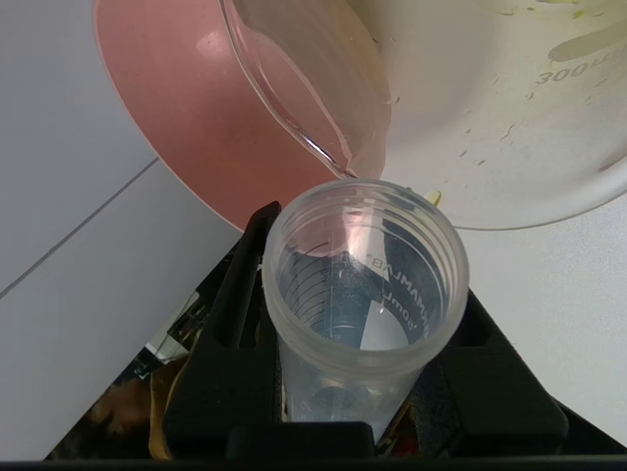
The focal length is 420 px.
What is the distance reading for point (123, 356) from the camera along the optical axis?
0.576 metres

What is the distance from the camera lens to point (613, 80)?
154mm

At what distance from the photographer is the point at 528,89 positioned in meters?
0.176

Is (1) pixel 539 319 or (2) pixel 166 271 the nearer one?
(1) pixel 539 319

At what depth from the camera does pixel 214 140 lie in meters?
0.254

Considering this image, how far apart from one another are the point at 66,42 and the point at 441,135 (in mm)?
227

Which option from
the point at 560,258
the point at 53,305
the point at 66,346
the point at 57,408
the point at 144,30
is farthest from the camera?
the point at 57,408

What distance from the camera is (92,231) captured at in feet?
1.216

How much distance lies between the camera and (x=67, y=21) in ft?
0.786

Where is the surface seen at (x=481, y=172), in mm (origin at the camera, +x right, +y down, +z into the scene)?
(88, -33, 222)

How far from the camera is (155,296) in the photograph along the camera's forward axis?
0.558 meters

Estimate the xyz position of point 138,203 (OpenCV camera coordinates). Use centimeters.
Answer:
(-17.2, -3.2, 40.9)

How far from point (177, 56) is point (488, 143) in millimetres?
168

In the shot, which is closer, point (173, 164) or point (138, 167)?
point (173, 164)

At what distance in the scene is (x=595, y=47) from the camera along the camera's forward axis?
0.494 feet

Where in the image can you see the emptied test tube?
[364,288]

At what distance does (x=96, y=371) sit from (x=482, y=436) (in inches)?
22.65

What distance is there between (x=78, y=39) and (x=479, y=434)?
29.6 centimetres
